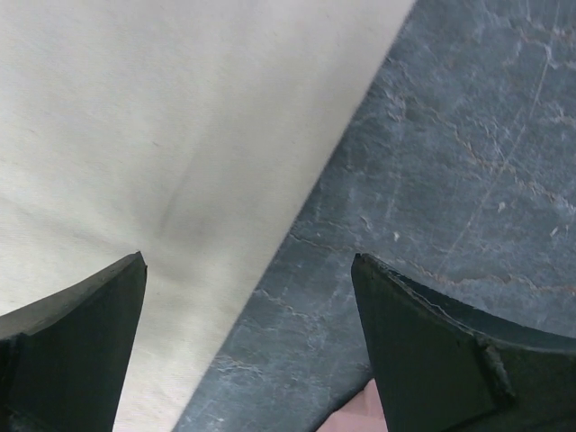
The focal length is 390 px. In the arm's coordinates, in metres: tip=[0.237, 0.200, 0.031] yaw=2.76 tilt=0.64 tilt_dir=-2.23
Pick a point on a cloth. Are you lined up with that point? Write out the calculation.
Cloth: pixel (101, 130)
Where the gripper would land if lowered straight down: (237, 240)
Gap right in the image ≈ -0.052 m
Gap up in the image ≈ 0.048 m
Image right, in the arm's axes = (cos(yaw), sin(yaw)) = (cos(2.76), sin(2.76)) = (-0.928, 0.372)
Image up, in the arm's axes = (-sin(yaw), cos(yaw)) = (-0.372, -0.928)
Move = gap right * image right + gap up * image up = -0.052 * (-0.928, 0.372) + 0.048 * (-0.372, -0.928) = (0.030, -0.064) m
Goal = tip + move = (0.237, 0.200) + (0.030, -0.064) = (0.267, 0.136) m
Length of the move = sqrt(0.030^2 + (-0.064)^2) = 0.071 m
Lined up (within 0.02 m)? 0.071 >= 0.02, so no
